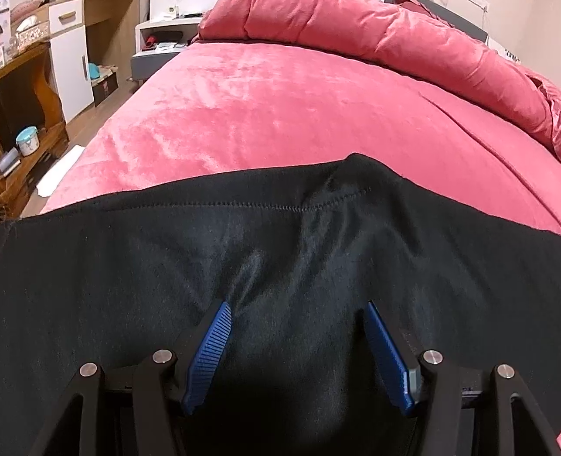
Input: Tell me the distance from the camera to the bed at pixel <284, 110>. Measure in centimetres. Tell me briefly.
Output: Approximately 28.3 centimetres.
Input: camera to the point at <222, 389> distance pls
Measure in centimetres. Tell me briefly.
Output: Estimated at 9.8 centimetres.
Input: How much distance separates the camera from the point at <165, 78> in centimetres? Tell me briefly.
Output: That's 35.7 centimetres.
